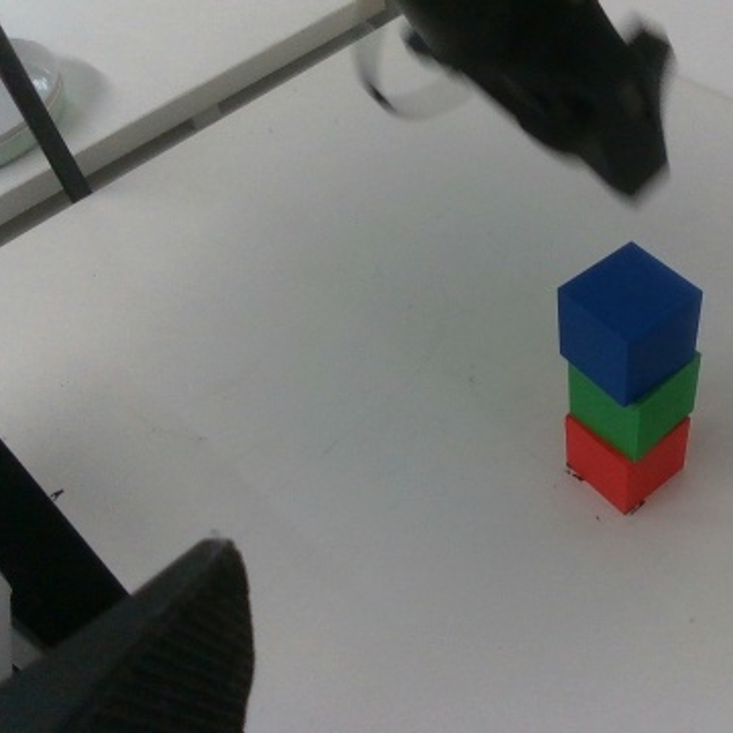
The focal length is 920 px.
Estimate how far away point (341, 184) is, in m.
0.733
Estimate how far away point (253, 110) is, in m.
0.804
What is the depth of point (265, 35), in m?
0.865
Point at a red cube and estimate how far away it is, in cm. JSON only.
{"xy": [626, 479], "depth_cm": 50.4}
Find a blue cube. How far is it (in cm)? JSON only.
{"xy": [630, 304], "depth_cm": 42.8}
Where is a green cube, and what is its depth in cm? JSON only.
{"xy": [634, 424], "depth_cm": 46.4}
